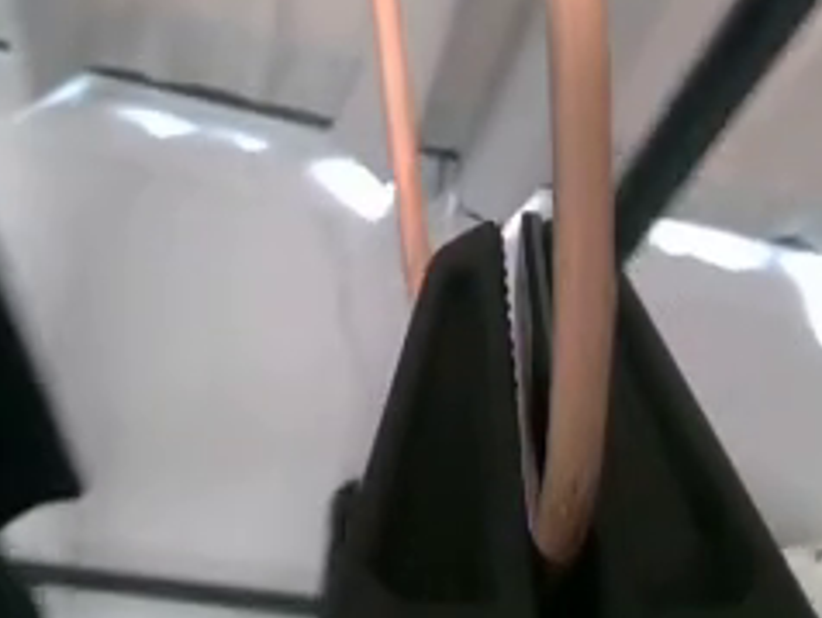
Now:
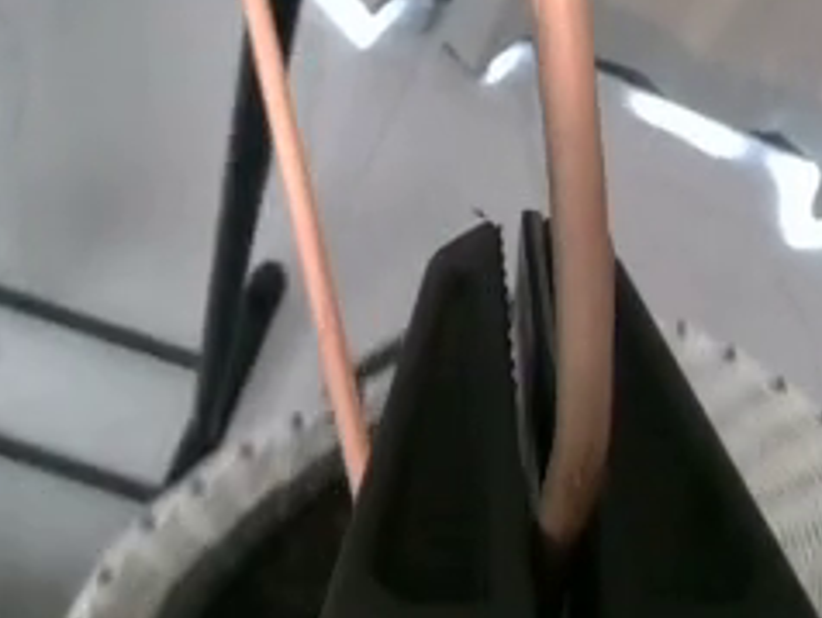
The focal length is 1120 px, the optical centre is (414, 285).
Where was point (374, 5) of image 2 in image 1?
[386, 174]
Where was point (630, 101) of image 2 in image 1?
[654, 232]
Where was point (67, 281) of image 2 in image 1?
[148, 546]
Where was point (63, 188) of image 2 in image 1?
[121, 443]
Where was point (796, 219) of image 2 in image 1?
out of view
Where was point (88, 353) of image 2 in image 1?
out of view
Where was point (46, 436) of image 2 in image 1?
out of view
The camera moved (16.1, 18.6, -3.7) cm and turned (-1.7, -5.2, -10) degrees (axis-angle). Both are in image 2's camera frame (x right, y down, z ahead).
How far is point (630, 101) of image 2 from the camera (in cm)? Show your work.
Same point in image 1: (654, 232)
Lens distortion: small
Without the rotation = (654, 232) rotated by (1.7, 5.2, 10) degrees = (771, 250)
Shift in y = 250 - 101 = 149 px
Pixels from centre = 250 - 285 = -35 px
Depth = (focal length · move down - pixels from centre · move ahead) / shift = (1120 · 18.6 - (-35) · (-3.7)) / 149 = (20832 - 129.5) / 149 = 20702.5 / 149 = 138.9 cm
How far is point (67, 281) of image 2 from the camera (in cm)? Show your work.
Same point in image 1: (148, 546)
Lens distortion: small
Without the rotation = (148, 546) rotated by (1.7, 5.2, 10) degrees = (217, 467)
Shift in y = 467 - 281 = 186 px
Pixels from centre = 467 - 285 = 182 px
Depth = (focal length · move down - pixels from centre · move ahead) / shift = (1120 · 18.6 - 182 · (-3.7)) / 186 = (20832 - (-673.4)) / 186 = 21505.4 / 186 = 115.6 cm
